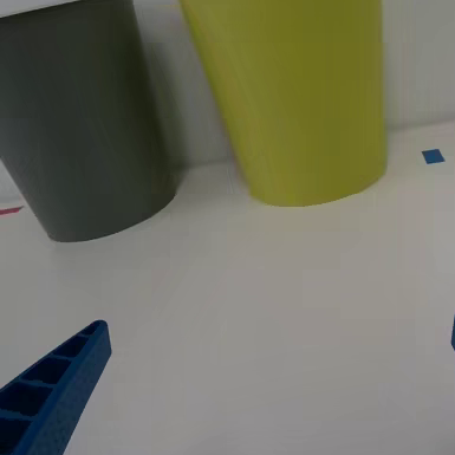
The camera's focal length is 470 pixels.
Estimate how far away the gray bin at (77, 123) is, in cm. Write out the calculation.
Real size ≈ 23.1 cm
Opposite edges: (48, 8), (106, 236)
Size in pixels = sqrt((106 - 48)^2 + (236 - 8)^2) = 235 px
Distance = focal length * real size / size in pixels = 470 * 23.1 / 235 = 46.2 cm
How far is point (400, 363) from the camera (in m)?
0.261
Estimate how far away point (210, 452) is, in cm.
23.5
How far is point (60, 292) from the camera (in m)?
0.412
